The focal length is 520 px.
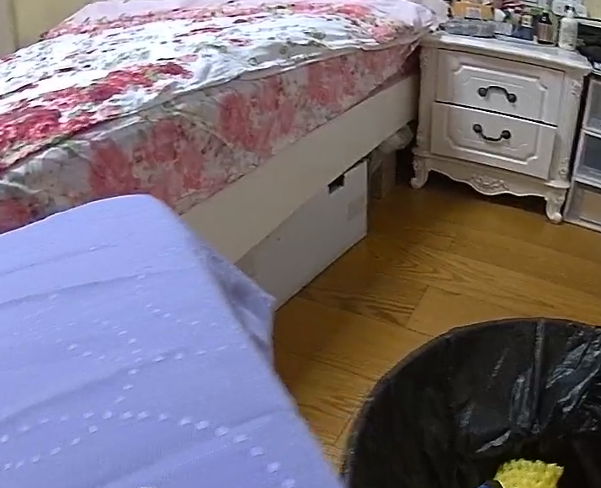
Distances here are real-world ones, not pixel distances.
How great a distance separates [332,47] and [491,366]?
95.0 cm

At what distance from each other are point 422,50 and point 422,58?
26mm

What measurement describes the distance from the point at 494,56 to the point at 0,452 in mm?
1611

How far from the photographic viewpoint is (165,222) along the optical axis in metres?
0.31

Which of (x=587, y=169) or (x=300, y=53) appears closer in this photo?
(x=300, y=53)

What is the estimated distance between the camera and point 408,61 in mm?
1539

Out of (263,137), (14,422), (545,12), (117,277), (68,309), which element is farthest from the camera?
(545,12)

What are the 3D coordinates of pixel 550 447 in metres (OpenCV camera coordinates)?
(0.165, 0.126, 0.290)

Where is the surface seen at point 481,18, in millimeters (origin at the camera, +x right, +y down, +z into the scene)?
(610, -832, 1633)

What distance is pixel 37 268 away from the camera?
0.915ft

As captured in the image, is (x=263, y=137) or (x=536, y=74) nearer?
(x=263, y=137)

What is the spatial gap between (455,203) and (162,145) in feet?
3.91

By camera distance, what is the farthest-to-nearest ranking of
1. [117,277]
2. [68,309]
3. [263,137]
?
[263,137], [117,277], [68,309]

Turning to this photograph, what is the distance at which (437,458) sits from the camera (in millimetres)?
294

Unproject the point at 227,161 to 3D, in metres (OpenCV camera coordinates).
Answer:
(-0.125, -0.147, 0.892)

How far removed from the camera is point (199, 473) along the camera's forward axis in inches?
6.06

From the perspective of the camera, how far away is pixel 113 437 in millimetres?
169

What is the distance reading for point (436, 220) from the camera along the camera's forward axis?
1594 mm

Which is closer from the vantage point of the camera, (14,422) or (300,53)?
(14,422)

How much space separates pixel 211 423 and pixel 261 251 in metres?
0.94

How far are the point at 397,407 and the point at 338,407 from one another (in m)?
0.73

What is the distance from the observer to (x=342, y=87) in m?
1.19

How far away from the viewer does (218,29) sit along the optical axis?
1228mm
